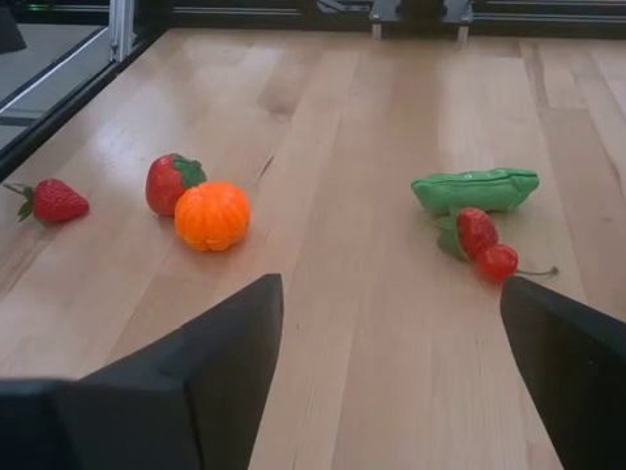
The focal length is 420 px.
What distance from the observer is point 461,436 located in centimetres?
21.0

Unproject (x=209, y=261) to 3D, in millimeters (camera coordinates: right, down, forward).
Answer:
(-73, 19, 309)

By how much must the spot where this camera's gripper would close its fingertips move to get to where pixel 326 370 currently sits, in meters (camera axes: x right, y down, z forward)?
(-0.011, 0.059, 0.135)

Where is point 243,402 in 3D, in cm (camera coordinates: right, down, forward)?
(-1.3, 3.2, 8.3)

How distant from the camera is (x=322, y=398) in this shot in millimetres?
232

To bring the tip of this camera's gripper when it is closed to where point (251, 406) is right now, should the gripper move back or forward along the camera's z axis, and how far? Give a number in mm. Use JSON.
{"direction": "back", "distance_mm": 17}

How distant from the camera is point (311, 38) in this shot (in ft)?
1.874

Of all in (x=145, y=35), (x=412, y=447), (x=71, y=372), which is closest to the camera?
(x=412, y=447)

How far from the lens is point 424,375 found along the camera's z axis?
23.4 centimetres

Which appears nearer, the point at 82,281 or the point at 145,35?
the point at 82,281

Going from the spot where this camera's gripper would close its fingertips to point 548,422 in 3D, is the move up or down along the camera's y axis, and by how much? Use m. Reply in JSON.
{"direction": "down", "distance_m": 0.021}

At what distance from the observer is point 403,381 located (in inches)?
9.17

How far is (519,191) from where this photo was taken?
29.6cm

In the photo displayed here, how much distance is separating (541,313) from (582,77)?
1.552ft

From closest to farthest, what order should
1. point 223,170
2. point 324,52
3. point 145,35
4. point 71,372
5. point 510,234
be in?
point 71,372 < point 510,234 < point 223,170 < point 324,52 < point 145,35

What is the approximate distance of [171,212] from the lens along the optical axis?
0.329m

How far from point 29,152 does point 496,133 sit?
0.451 meters

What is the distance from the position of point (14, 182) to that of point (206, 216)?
0.221m

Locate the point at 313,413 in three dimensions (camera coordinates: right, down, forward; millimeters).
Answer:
(1, 95, 227)

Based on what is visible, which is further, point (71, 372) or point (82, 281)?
point (82, 281)

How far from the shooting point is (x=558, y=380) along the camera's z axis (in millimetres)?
80

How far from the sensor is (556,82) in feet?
1.436

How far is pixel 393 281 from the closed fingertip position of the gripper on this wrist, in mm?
177

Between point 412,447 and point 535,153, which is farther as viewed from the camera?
point 535,153

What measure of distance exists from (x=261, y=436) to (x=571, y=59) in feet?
1.703

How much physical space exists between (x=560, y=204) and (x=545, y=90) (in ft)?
0.598

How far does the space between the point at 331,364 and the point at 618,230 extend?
230 mm
